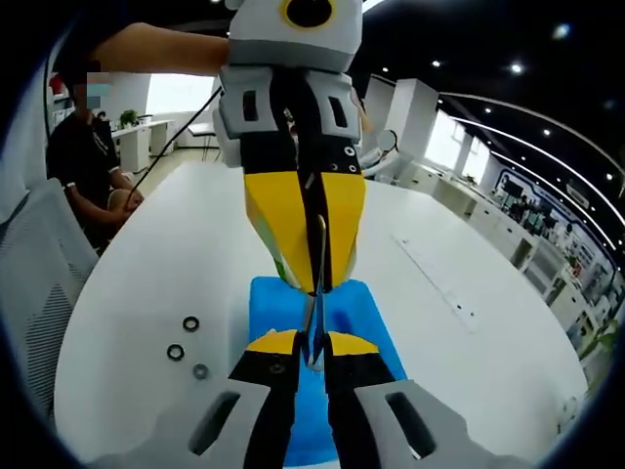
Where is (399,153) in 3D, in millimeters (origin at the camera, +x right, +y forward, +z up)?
(955, 2021, 953)

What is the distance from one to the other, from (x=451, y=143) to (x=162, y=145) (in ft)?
21.974

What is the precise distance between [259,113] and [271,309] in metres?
0.182

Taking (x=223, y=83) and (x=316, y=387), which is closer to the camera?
(x=223, y=83)

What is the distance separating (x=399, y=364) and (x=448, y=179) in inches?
127.01

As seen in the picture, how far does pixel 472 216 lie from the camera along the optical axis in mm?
1977

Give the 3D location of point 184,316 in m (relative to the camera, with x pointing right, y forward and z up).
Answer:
(-0.142, 0.181, -0.083)

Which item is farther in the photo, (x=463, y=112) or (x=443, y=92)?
(x=463, y=112)

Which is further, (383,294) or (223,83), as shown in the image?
(383,294)

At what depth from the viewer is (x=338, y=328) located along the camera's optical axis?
218mm

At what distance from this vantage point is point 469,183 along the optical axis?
161.28 inches

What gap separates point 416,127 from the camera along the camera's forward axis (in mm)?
3421

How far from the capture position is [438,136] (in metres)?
3.967

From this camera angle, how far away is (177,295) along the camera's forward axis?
0.199 metres

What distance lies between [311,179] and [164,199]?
44.0 centimetres

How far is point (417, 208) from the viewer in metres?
0.705

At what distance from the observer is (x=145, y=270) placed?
8.20 inches
